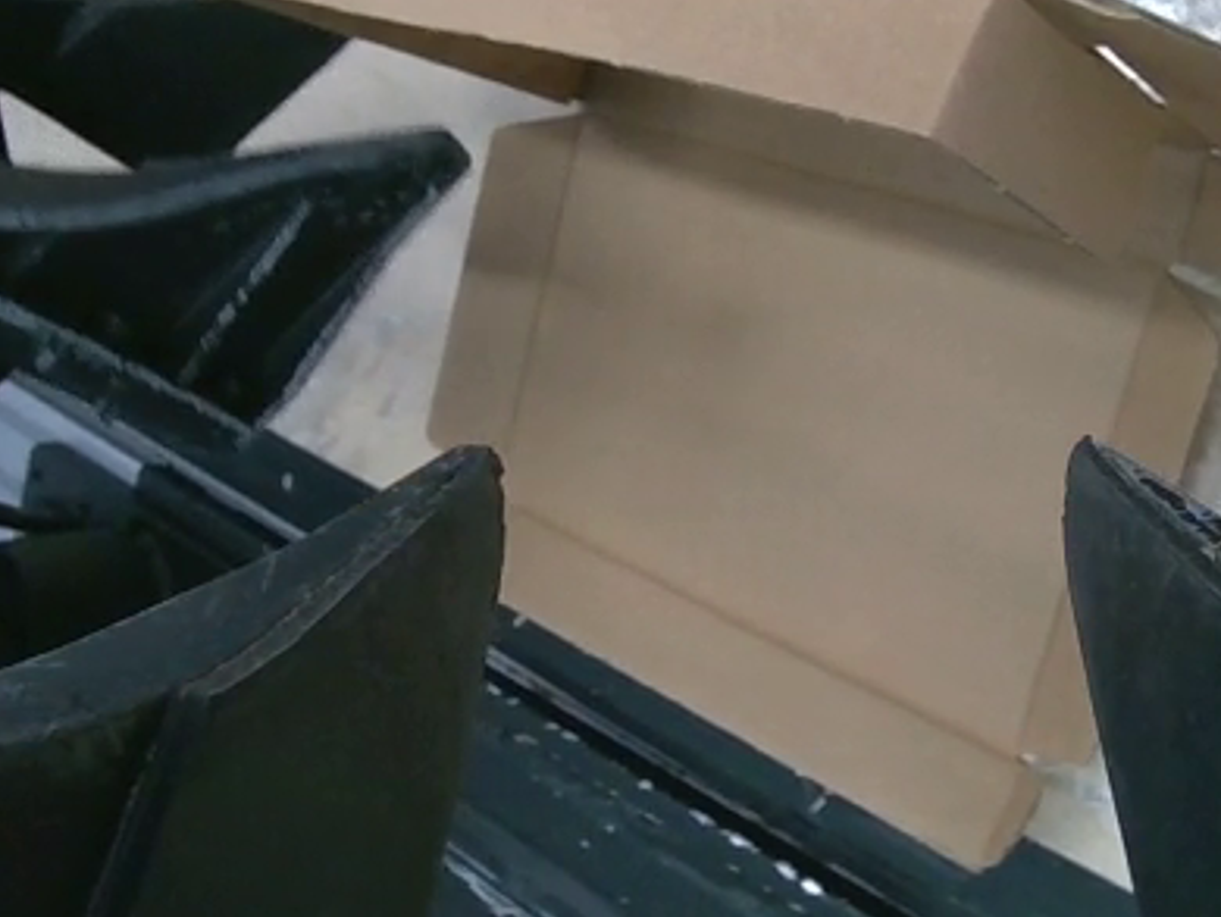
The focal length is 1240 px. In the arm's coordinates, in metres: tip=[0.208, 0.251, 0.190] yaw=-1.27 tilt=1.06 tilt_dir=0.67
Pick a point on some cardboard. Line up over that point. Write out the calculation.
Cardboard: pixel (809, 302)
Spot straight below the gripper: (1177, 445)
Error right in the image: about -0.101 m
Error up in the image: about 0.040 m
Image right, in the arm's axes = (cos(yaw), sin(yaw)) = (cos(-1.27), sin(-1.27)) = (0.296, -0.955)
Image up, in the arm's axes = (-sin(yaw), cos(yaw)) = (0.955, 0.296)
Move = error right * image right + error up * image up = -0.101 * (0.296, -0.955) + 0.040 * (0.955, 0.296) = (0.008, 0.108) m
New position = tip + move = (0.208, 0.251) + (0.008, 0.108) = (0.216, 0.359) m
Distance to move = sqrt(0.008^2 + 0.108^2) = 0.108 m
Lined up already (within 0.02 m)? 0.108 >= 0.02, so no
